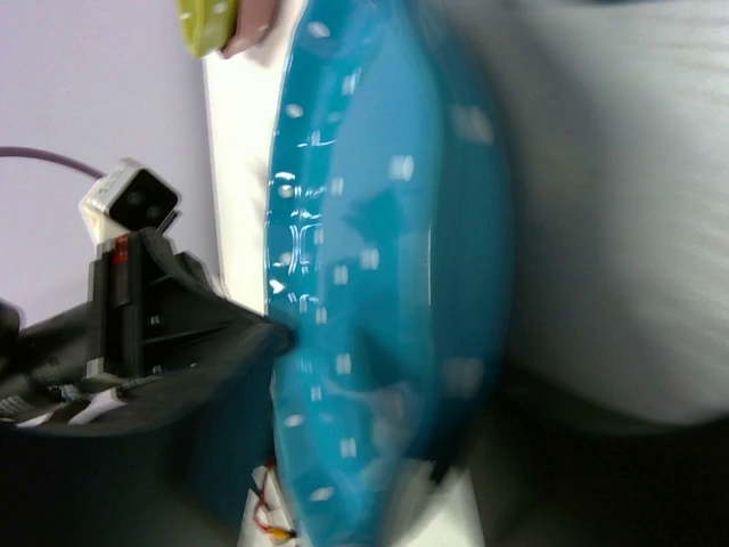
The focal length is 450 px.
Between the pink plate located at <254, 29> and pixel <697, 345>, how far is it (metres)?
~0.274 m
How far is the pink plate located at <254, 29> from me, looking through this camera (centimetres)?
~26.6 cm
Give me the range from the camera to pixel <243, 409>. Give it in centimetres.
~7.9 cm
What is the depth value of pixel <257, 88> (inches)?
~13.0 in
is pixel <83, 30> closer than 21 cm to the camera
no
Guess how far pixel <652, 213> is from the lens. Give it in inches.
~3.4 in
